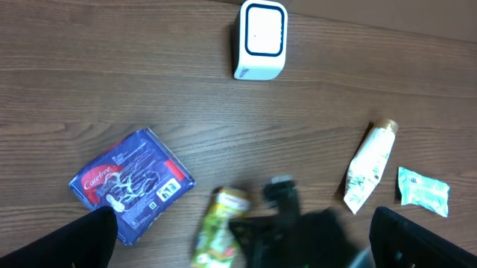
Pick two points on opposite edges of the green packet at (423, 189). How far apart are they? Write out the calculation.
Physical size ~ 6.9 cm
Opposite edges: (419, 205), (427, 177)
Size in the image = sqrt((427 - 419)**2 + (205 - 177)**2) = 29 px
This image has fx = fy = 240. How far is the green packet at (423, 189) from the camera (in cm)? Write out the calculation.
Depth = focal length * physical size / size in the image = 240 * 6.9 / 29 = 57.1 cm
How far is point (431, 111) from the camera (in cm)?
62.8
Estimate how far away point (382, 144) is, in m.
0.515
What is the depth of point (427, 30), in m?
0.665
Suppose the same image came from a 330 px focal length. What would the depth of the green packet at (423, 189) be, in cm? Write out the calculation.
Depth = focal length * physical size / size in the image = 330 * 6.9 / 29 = 78.5 cm
